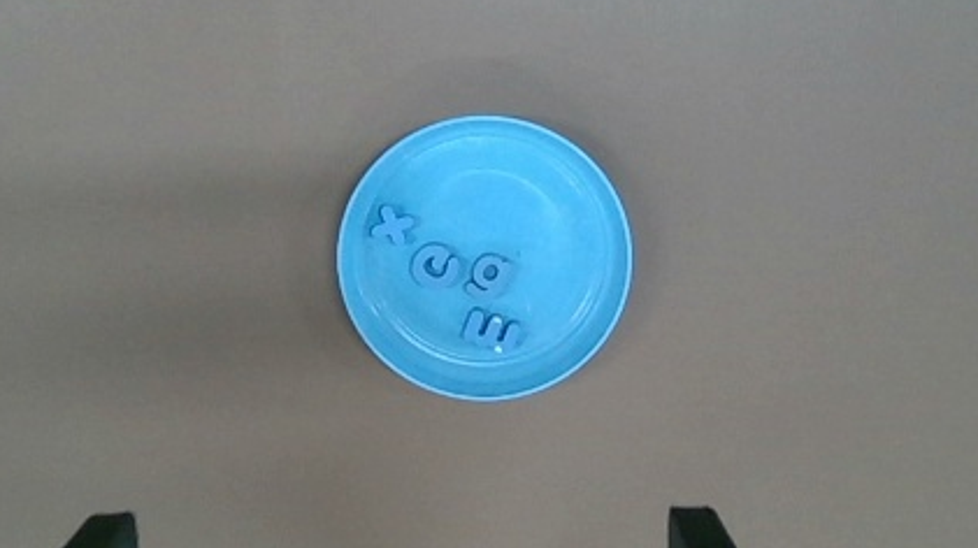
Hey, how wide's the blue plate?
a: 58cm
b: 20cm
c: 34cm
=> b
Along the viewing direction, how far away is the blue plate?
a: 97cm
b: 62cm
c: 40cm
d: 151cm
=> b
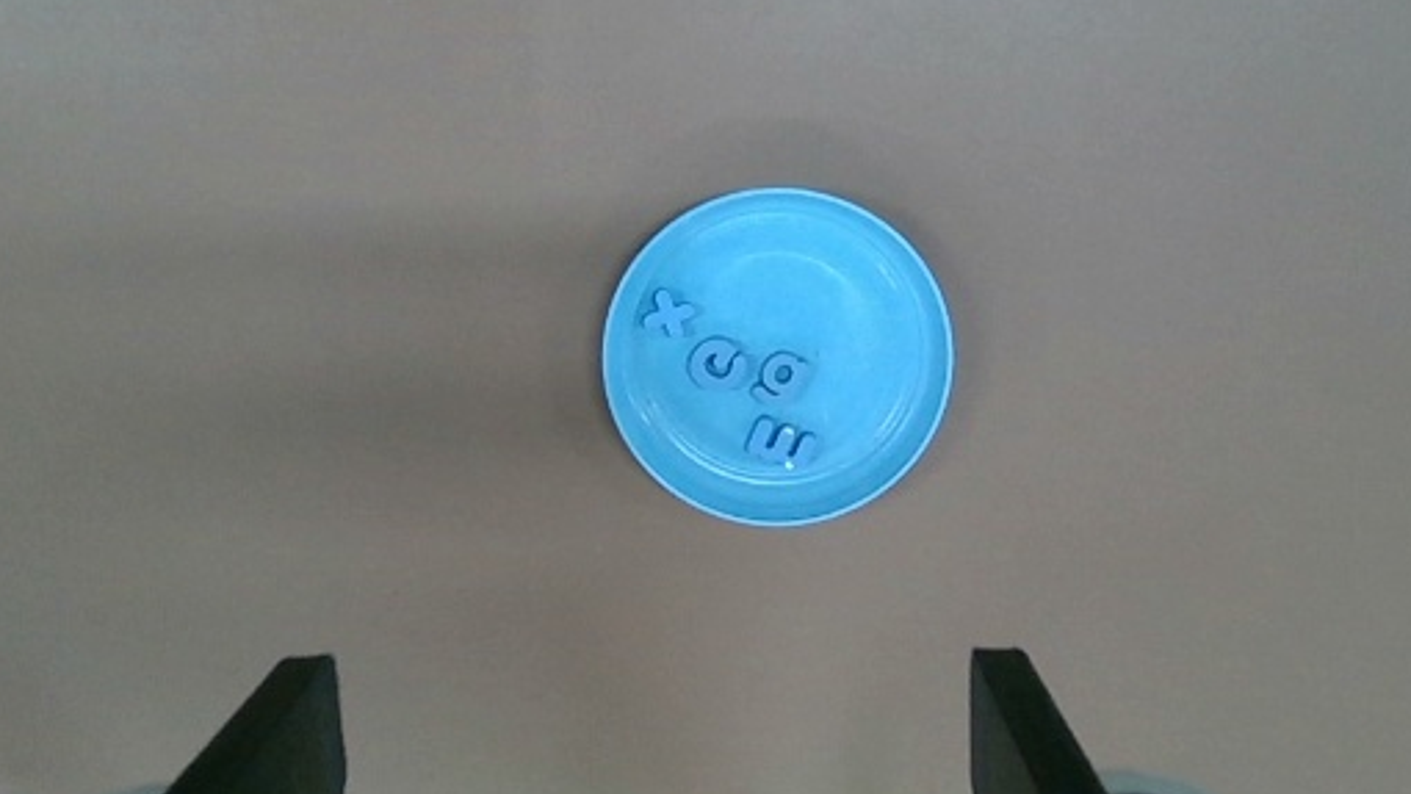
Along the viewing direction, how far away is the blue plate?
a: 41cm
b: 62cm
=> b
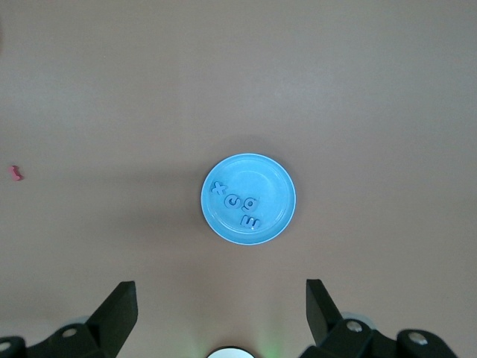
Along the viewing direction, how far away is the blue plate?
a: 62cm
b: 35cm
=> a
